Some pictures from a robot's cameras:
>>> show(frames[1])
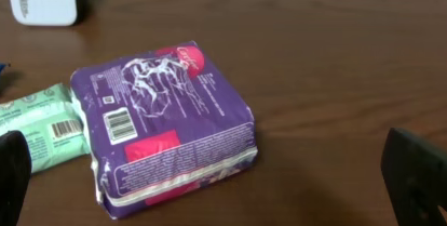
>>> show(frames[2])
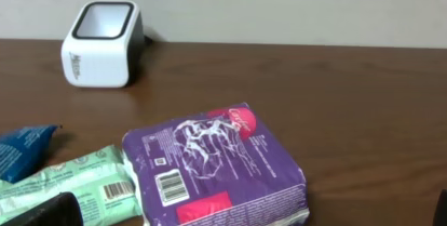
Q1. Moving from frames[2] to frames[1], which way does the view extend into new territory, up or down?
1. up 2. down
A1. 2

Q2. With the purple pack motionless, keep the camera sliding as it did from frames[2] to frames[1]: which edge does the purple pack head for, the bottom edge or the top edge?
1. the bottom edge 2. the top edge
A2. 2

